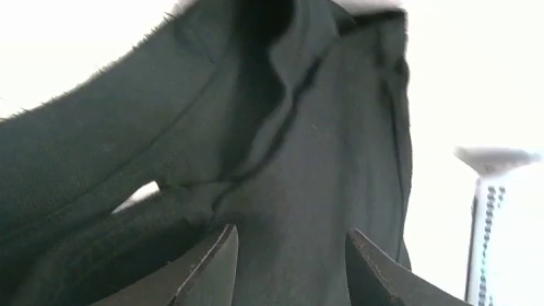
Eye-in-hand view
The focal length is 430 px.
**Question:** gripper pushed 3 cm where it points... still short of the black cloth at (x=261, y=108)?
**Answer:** yes

**Question:** Would the tool's pointing direction hit within 1 cm of the black cloth at (x=261, y=108)?
**Answer:** no

